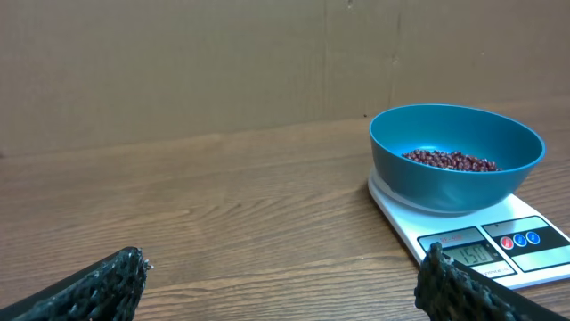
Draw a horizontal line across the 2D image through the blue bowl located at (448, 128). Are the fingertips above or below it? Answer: Below
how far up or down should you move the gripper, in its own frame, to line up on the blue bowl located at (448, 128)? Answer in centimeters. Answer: Down 6.1 centimetres
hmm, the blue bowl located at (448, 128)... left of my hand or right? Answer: Right
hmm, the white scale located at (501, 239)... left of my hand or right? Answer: Right
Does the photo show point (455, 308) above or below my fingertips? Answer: Below
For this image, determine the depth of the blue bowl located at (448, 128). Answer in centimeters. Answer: 39.4 centimetres
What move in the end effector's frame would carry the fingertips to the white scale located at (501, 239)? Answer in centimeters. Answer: Right 21.6 centimetres; down 12.4 centimetres; forward 15.3 centimetres
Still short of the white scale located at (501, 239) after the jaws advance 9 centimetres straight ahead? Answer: Yes
